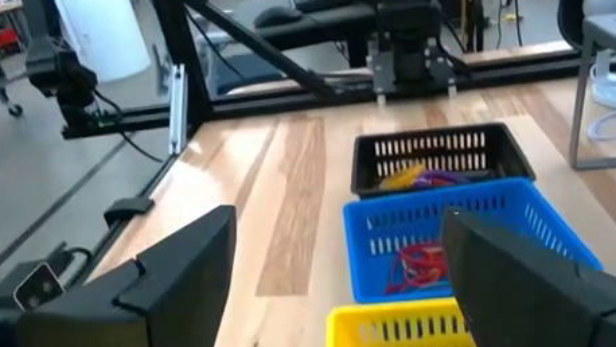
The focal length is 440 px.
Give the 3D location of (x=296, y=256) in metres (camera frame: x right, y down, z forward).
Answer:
(-0.011, 0.078, 0.418)

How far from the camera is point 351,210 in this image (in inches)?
14.64

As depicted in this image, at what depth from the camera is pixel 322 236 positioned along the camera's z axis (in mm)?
438

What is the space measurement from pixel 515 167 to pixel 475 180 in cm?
5.4

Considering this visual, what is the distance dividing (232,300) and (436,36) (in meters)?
0.489

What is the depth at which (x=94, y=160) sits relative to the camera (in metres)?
2.799

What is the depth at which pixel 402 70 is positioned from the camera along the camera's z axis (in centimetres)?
67.7

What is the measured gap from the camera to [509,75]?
664mm

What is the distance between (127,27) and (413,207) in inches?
156.19

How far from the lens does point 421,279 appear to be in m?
0.349

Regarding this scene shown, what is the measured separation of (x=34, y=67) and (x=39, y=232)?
1757mm

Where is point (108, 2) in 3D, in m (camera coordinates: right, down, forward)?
(-1.687, -1.447, 3.555)

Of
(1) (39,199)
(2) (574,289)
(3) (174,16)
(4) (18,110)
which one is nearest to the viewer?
(2) (574,289)

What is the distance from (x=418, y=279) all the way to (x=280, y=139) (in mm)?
349

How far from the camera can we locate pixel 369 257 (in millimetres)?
389

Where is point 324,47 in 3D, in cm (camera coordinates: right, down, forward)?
(4.3, -32.1, 109.9)

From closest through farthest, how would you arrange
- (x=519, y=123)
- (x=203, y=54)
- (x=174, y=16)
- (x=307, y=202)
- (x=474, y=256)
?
1. (x=474, y=256)
2. (x=307, y=202)
3. (x=519, y=123)
4. (x=174, y=16)
5. (x=203, y=54)

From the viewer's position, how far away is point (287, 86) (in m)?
0.793

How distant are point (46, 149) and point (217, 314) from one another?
3566 mm

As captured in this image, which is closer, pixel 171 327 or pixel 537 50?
pixel 171 327

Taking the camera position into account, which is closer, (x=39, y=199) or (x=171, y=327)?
(x=171, y=327)

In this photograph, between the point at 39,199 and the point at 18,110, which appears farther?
the point at 18,110

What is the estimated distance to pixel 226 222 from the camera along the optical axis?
95 millimetres
